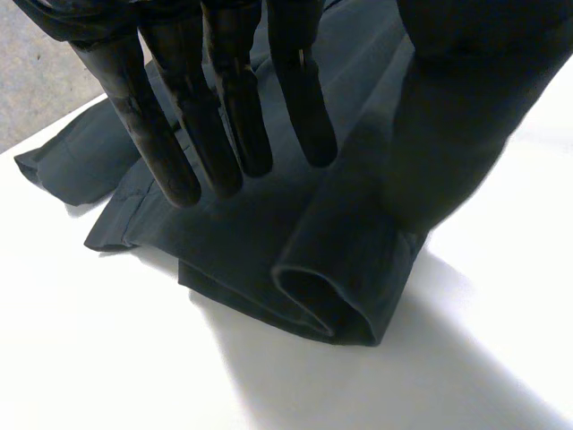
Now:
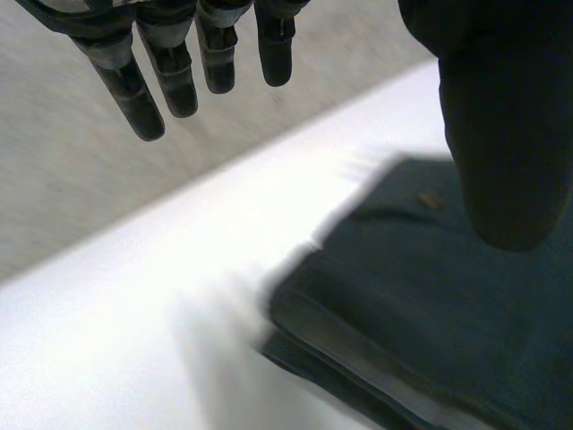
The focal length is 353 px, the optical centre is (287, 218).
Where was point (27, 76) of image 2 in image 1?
out of view
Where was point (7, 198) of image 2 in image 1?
out of view
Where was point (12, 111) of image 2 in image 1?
out of view
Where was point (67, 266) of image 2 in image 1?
[61, 127]
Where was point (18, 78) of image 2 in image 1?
out of view
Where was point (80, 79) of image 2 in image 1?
out of view
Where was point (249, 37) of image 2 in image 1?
out of view
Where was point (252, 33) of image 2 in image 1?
out of view
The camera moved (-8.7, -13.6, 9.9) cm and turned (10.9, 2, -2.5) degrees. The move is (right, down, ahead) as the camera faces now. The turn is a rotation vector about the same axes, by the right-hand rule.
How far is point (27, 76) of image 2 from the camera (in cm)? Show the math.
Match in image 1: out of view, so can't triangulate
Depth: about 49.2 cm
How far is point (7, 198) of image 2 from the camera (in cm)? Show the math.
Match in image 1: out of view, so can't triangulate
Depth: about 52.1 cm
